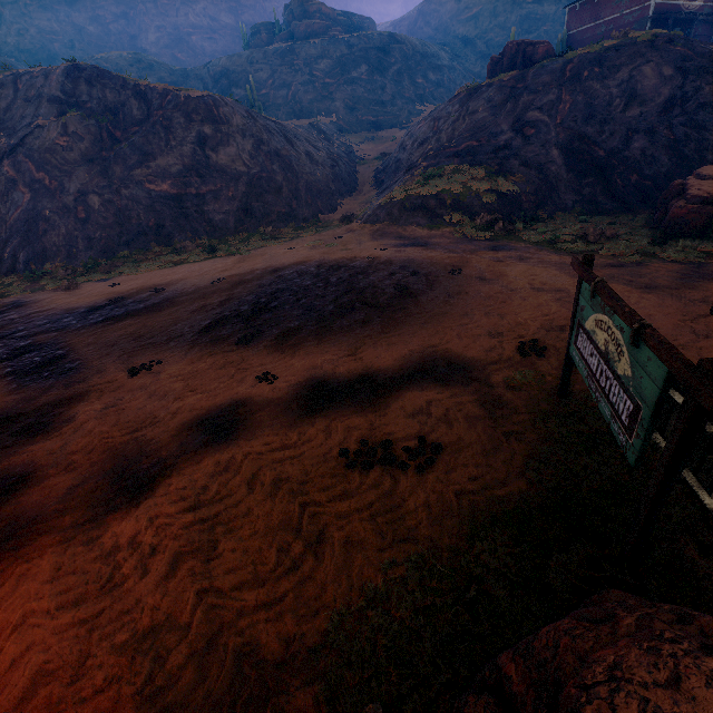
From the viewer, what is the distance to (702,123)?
18547 mm

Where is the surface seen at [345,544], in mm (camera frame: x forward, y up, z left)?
(4160, -2191, 124)

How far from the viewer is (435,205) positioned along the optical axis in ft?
64.6

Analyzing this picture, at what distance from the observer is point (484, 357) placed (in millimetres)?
7449

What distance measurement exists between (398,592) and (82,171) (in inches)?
1238

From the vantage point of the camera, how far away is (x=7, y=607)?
3996 millimetres

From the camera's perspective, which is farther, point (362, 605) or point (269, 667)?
point (362, 605)

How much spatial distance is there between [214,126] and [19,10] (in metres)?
72.2

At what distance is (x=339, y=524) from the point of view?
14.3 ft

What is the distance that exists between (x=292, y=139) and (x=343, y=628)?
36.6m

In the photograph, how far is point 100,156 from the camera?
80.3 feet

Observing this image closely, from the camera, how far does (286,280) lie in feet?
47.3

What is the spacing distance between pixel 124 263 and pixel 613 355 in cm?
2474

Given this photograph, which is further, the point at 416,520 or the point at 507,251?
the point at 507,251

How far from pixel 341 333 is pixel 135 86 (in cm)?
3189

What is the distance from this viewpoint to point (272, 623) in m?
3.54

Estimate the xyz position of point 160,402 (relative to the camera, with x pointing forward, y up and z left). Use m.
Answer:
(7.35, -0.95, 4.03)

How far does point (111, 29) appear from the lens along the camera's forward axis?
65562 mm

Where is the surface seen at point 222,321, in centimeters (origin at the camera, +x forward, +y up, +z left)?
(1120, 110, 422)

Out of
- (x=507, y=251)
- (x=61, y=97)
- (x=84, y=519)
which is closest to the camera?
(x=84, y=519)

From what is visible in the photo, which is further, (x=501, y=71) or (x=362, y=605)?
(x=501, y=71)

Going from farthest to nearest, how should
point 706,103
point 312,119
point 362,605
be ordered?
point 312,119 → point 706,103 → point 362,605

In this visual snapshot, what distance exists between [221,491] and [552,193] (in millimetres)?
21679
